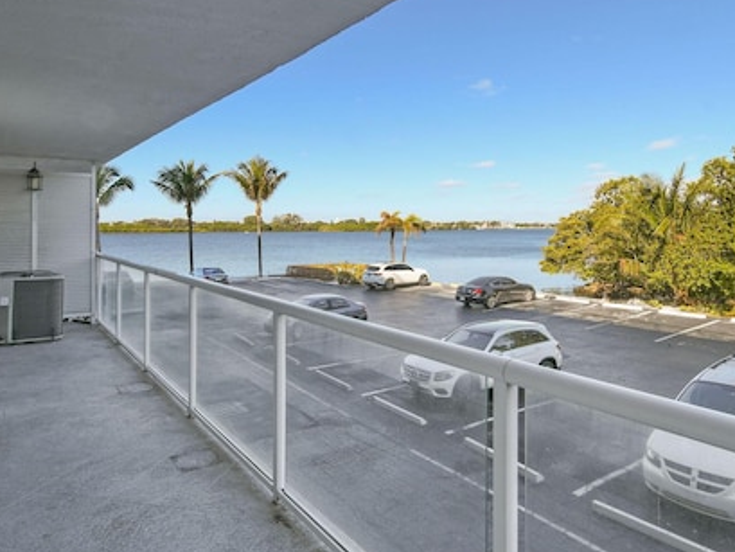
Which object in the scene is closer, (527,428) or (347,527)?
(527,428)

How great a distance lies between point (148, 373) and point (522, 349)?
567cm

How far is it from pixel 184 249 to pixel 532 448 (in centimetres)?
6277

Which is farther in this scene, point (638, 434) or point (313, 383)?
point (313, 383)

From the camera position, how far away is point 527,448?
1257mm

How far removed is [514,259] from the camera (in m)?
48.1

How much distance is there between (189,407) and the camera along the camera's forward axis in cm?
347

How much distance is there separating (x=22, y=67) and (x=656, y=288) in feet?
79.7

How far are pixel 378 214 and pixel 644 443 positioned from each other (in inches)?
1266

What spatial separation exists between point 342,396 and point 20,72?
2.91 meters

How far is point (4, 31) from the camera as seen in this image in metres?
2.50

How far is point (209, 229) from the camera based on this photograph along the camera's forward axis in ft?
159

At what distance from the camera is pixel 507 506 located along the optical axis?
4.23 ft

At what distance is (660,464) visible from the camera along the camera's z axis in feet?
3.39

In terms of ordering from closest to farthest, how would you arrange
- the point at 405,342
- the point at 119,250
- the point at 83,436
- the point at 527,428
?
the point at 527,428 < the point at 405,342 < the point at 83,436 < the point at 119,250

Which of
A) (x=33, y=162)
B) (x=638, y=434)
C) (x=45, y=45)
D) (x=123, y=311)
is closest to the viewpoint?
(x=638, y=434)

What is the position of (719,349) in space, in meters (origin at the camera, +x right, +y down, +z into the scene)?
(9.15, 1.88, 13.87)

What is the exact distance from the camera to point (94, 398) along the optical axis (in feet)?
12.9

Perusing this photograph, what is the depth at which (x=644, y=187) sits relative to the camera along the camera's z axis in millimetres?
23508

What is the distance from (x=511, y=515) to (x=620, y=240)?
2525 centimetres

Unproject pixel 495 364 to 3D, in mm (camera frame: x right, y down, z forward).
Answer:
(316, 215, 1323)

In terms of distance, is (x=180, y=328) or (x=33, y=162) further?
(x=33, y=162)

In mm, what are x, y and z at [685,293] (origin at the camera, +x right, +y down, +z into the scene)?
(13192, 697, 21976)
